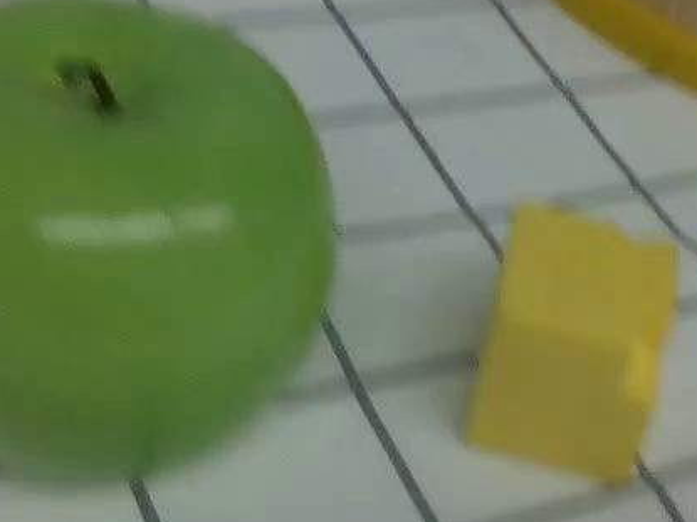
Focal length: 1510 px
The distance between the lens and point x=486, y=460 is 29.4 centimetres.
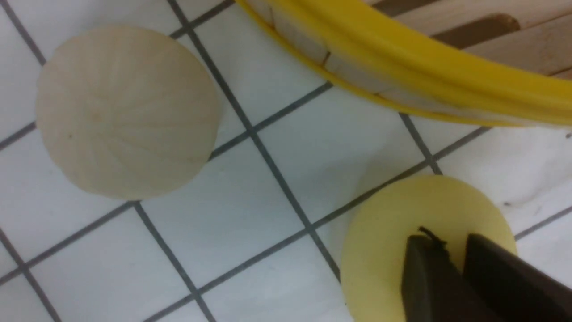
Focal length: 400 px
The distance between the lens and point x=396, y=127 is 14.0 centimetres.
